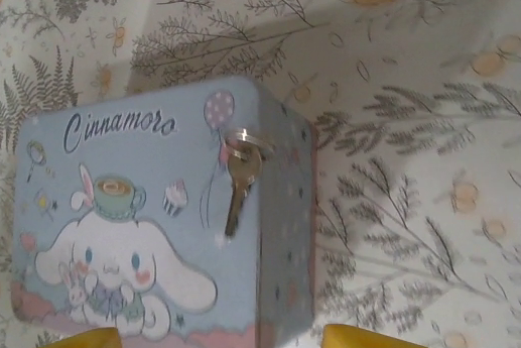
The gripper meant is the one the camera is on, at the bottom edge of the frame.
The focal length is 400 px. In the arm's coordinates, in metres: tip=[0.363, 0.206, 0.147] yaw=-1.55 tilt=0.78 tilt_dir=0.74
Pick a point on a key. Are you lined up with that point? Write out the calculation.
Key: at (245, 169)
Where the gripper would land, going straight down: (360, 285)
Gap right in the picture ≈ -0.023 m
Gap up in the picture ≈ 0.053 m
Picture right, in the arm's axes = (cos(yaw), sin(yaw)) = (cos(-1.55), sin(-1.55)) = (0.021, -1.000)
Picture up, in the arm's axes = (-sin(yaw), cos(yaw)) = (1.000, 0.021)
Move = gap right × picture right + gap up × picture up = -0.023 × (0.021, -1.000) + 0.053 × (1.000, 0.021) = (0.053, 0.024) m
Goal = tip + move = (0.363, 0.206) + (0.053, 0.024) = (0.416, 0.230) m
Length of the move = √(0.053² + 0.024²) = 0.058 m
Lined up (within 0.02 m)? 0.058 ≥ 0.02, so no
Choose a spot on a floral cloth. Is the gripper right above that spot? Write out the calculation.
Floral cloth: at (406, 51)
Where the gripper would land, going straight down: (360, 285)
Gap right in the picture ≈ 0.031 m
Gap up in the picture ≈ 0.118 m
Picture right, in the arm's axes = (cos(yaw), sin(yaw)) = (cos(-1.55), sin(-1.55)) = (0.021, -1.000)
Picture up, in the arm's axes = (-sin(yaw), cos(yaw)) = (1.000, 0.021)
Move = gap right × picture right + gap up × picture up = 0.031 × (0.021, -1.000) + 0.118 × (1.000, 0.021) = (0.119, -0.029) m
Goal = tip + move = (0.363, 0.206) + (0.119, -0.029) = (0.482, 0.177) m
Length of the move = √(0.119² + (-0.029)²) = 0.122 m
Lined up (within 0.02 m)? 0.122 ≥ 0.02, so no
